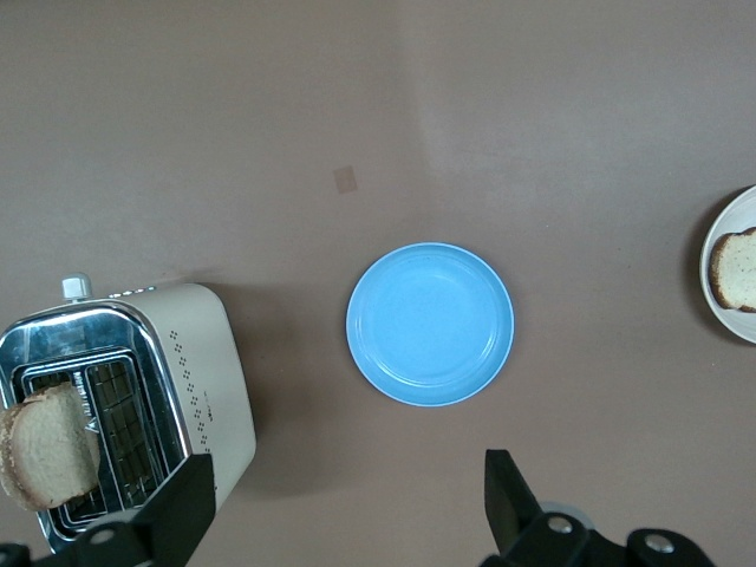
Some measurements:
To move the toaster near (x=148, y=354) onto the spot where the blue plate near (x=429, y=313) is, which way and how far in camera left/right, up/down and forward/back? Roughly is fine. Right 10 in, up 1 in, forward 6 in
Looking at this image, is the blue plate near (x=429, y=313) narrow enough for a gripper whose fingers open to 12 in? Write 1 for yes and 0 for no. 1
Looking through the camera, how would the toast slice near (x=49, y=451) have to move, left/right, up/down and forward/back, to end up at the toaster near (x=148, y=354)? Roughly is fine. Right 3 in, up 3 in, forward 0 in
